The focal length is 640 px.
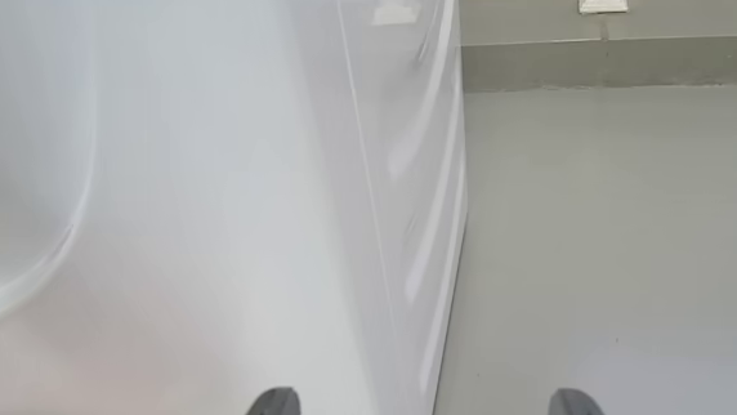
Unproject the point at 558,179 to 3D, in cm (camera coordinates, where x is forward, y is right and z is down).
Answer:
(77.3, 23.3, -3.3)

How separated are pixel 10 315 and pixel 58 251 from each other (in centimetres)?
6.6

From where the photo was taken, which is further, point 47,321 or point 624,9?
point 624,9

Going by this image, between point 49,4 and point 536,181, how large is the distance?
627 millimetres

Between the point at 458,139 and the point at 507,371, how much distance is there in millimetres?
228

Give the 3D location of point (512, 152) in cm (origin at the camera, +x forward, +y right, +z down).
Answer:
(83.3, 18.8, -7.0)

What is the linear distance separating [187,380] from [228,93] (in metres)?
0.181

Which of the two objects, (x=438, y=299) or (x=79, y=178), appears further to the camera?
(x=438, y=299)

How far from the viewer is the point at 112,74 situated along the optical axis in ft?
0.773

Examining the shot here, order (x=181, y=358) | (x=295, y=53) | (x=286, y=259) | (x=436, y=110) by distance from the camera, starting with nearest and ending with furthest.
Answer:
1. (x=295, y=53)
2. (x=286, y=259)
3. (x=181, y=358)
4. (x=436, y=110)

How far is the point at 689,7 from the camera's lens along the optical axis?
95.9cm

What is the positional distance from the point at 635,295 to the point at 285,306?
43.8 cm

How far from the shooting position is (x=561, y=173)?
0.785 m

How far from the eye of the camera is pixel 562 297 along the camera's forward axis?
2.028 ft

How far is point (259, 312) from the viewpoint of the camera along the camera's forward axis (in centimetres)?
29.4

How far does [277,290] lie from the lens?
28.4 cm

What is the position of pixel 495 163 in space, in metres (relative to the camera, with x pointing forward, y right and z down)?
(0.817, 0.164, -0.055)

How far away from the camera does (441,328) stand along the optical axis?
0.547 m

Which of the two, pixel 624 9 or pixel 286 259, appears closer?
pixel 286 259

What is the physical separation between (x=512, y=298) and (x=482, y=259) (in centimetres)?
6.6

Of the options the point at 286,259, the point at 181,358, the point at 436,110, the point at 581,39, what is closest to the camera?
the point at 286,259

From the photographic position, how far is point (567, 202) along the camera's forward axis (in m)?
0.740

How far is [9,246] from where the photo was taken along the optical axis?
0.328 meters
